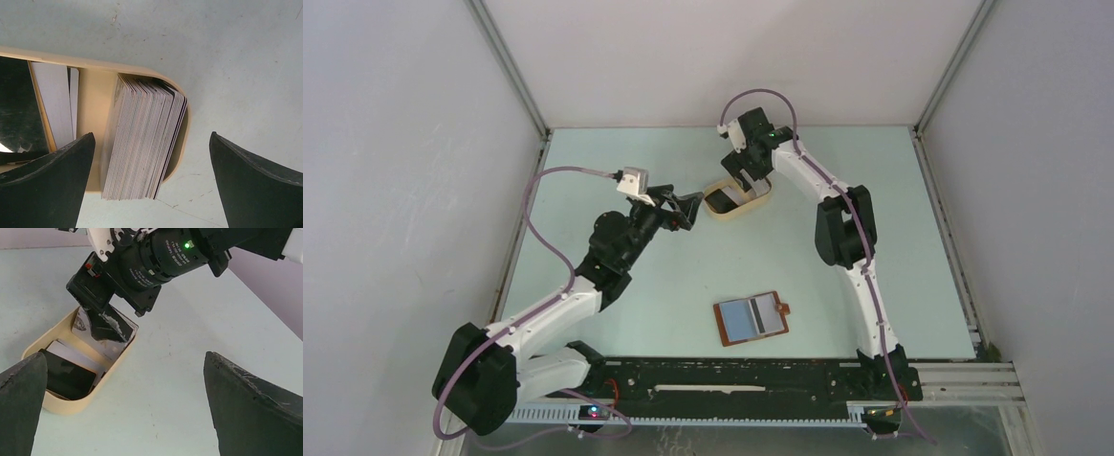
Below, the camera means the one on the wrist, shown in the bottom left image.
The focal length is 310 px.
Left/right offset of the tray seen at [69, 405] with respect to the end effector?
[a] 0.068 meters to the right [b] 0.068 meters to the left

[b] 0.068 meters to the left

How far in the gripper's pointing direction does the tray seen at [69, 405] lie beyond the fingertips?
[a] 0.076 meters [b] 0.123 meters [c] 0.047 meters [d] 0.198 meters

[a] 0.076 meters

